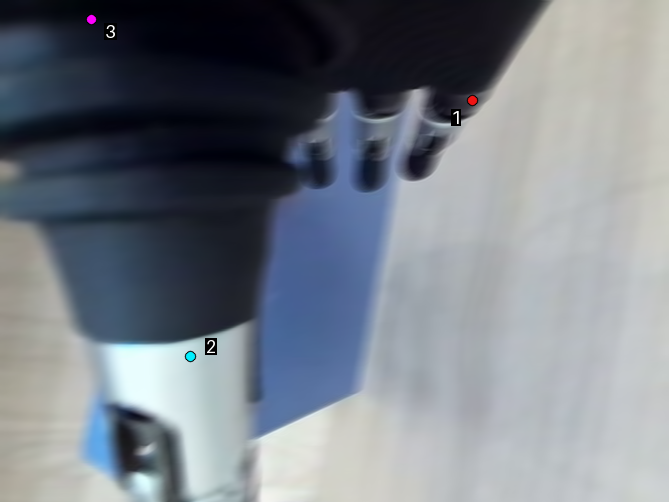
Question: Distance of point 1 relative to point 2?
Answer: 9.3 cm.

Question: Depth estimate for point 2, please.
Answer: 5.9 cm.

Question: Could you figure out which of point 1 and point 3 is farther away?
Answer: Point 1.

